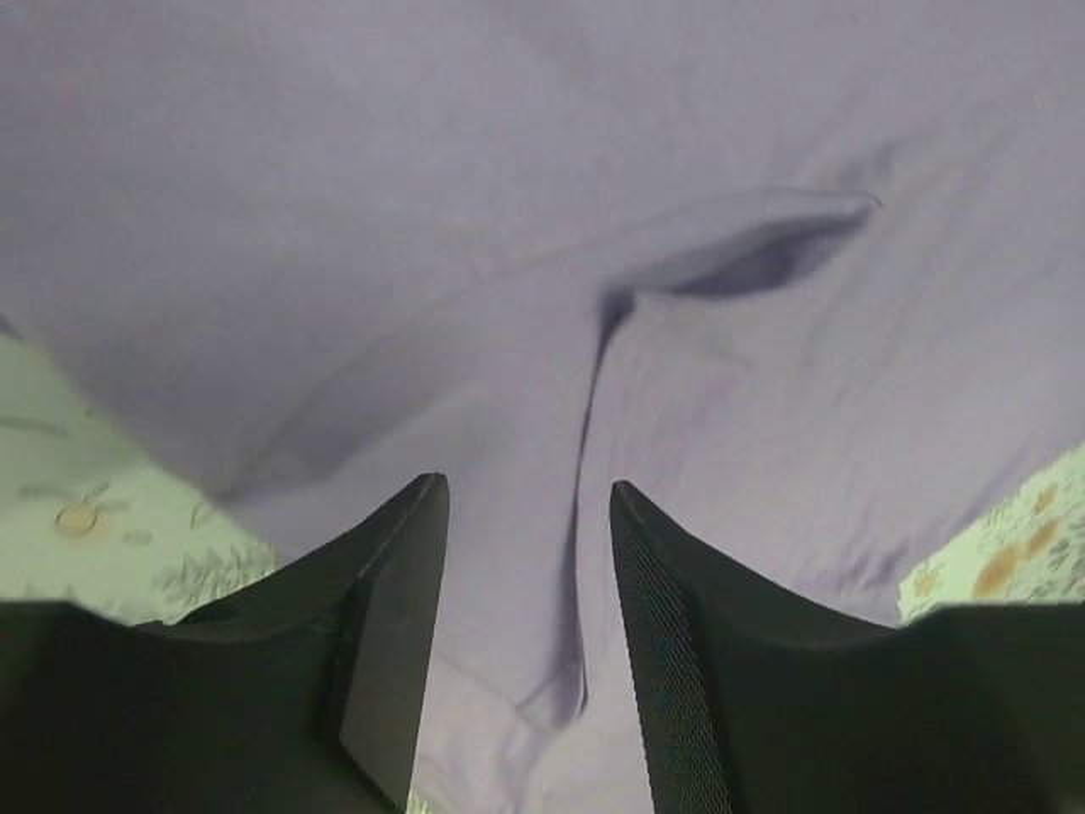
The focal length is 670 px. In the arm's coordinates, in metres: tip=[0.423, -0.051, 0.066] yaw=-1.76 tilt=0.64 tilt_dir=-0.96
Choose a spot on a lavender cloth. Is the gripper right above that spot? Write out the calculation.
Lavender cloth: at (326, 238)
Spot straight below the gripper: (440, 405)
Error right in the image ≈ -0.027 m
Error up in the image ≈ 0.050 m
Image right, in the arm's axes = (cos(yaw), sin(yaw)) = (cos(-1.76), sin(-1.76)) = (-0.188, -0.982)
Image up, in the arm's axes = (-sin(yaw), cos(yaw)) = (0.982, -0.188)
Move = error right × image right + error up × image up = -0.027 × (-0.188, -0.982) + 0.050 × (0.982, -0.188) = (0.054, 0.017) m
Goal = tip + move = (0.423, -0.051) + (0.054, 0.017) = (0.477, -0.034) m
Length of the move = √(0.054² + 0.017²) = 0.057 m
Lined up (within 0.02 m)? 0.057 ≥ 0.02, so no
